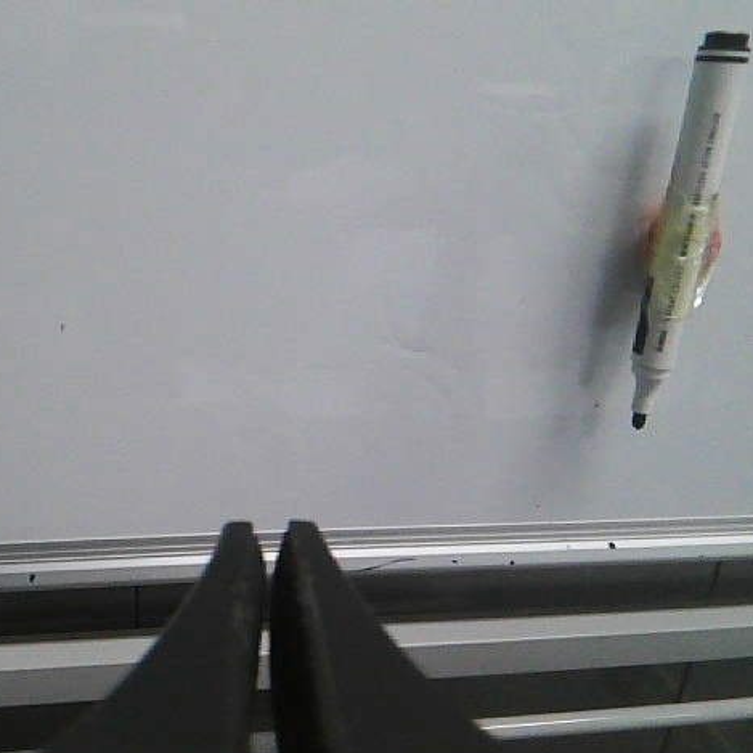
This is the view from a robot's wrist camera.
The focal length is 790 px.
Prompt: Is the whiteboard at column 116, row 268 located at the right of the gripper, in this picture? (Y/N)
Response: N.

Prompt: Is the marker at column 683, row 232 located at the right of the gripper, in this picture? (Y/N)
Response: Y.

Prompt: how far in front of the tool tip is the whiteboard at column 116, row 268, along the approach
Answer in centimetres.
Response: Looks like 16.0 centimetres.

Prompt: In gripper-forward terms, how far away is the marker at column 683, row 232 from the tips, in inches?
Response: Looks like 6.4 inches.

